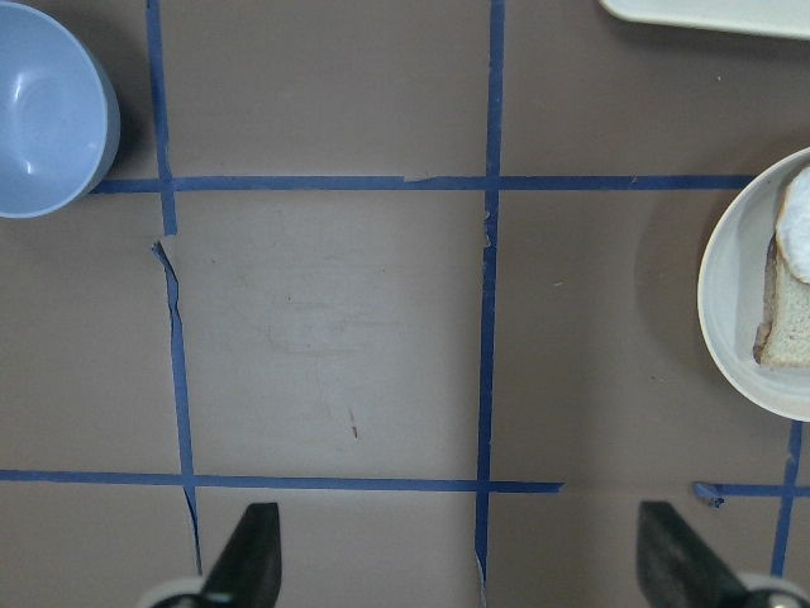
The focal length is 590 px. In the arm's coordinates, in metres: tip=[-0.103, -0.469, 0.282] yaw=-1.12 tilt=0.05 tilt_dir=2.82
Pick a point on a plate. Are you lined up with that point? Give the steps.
Plate: at (732, 266)
Going straight down, the gripper lands at: (440, 324)
Offset right in the image ≈ 0.210 m
Offset up in the image ≈ 0.041 m
Image right, in the arm's axes = (cos(yaw), sin(yaw)) = (cos(-1.12), sin(-1.12)) = (0.436, -0.900)
Image up, in the arm's axes = (-sin(yaw), cos(yaw)) = (0.900, 0.436)
Move = offset right × image right + offset up × image up = 0.210 × (0.436, -0.900) + 0.041 × (0.900, 0.436) = (0.128, -0.171) m
New position = tip + move = (-0.103, -0.469) + (0.128, -0.171) = (0.025, -0.640) m
Distance to move = √(0.128² + (-0.171)²) = 0.214 m
Lined up (within 0.02 m)? 0.214 ≥ 0.02, so no
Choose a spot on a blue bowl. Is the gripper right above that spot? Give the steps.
Blue bowl: at (60, 120)
Going straight down, the gripper lands at: (440, 324)
Offset right in the image ≈ -0.270 m
Offset up in the image ≈ 0.156 m
Image right, in the arm's axes = (cos(yaw), sin(yaw)) = (cos(-1.12), sin(-1.12)) = (0.436, -0.900)
Image up, in the arm's axes = (-sin(yaw), cos(yaw)) = (0.900, 0.436)
Move = offset right × image right + offset up × image up = -0.270 × (0.436, -0.900) + 0.156 × (0.900, 0.436) = (0.023, 0.311) m
New position = tip + move = (-0.103, -0.469) + (0.023, 0.311) = (-0.080, -0.158) m
Distance to move = √(0.023² + 0.311²) = 0.312 m
Lined up (within 0.02 m)? 0.312 ≥ 0.02, so no
